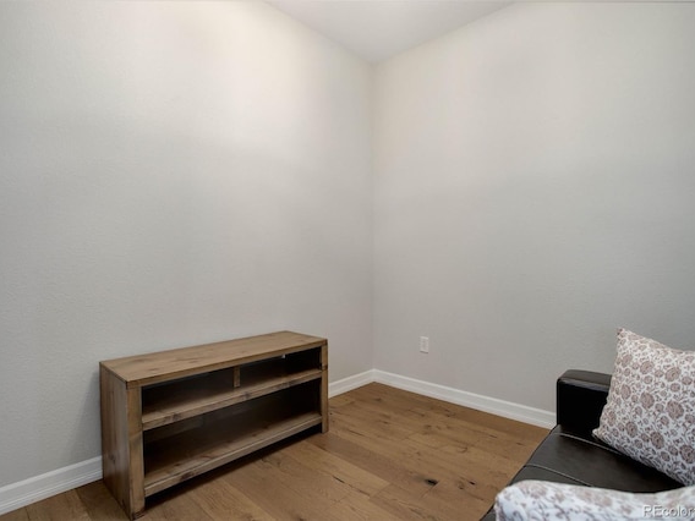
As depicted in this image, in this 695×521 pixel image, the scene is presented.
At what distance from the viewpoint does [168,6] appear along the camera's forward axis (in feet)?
6.39

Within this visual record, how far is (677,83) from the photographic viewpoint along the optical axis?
1.99 meters

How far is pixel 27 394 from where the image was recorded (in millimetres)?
1527

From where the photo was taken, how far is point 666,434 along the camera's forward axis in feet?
3.83

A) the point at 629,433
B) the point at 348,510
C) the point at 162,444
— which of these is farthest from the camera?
the point at 162,444

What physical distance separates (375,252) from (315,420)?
151 centimetres

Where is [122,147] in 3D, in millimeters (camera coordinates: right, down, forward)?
(-1096, -551, 1805)

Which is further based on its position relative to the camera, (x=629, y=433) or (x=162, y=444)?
(x=162, y=444)

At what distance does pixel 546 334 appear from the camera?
2.38 meters

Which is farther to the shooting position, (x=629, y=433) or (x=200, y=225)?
(x=200, y=225)

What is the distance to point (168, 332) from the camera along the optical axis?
1.95m

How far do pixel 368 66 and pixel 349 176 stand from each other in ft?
3.28

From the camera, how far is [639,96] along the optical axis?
208cm

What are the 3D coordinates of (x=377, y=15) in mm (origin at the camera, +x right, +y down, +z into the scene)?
(198, -1657, 2585)

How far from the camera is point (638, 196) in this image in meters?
2.09

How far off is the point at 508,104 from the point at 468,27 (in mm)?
670

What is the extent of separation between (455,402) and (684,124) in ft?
6.77

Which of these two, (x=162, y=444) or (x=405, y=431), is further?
(x=405, y=431)

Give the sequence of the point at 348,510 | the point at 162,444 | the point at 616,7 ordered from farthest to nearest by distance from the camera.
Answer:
the point at 616,7 → the point at 162,444 → the point at 348,510

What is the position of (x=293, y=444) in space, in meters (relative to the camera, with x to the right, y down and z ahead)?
(-0.30, 1.01, 2.08)

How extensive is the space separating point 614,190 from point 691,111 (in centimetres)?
46

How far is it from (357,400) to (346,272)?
963 millimetres

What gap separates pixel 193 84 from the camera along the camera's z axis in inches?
81.6
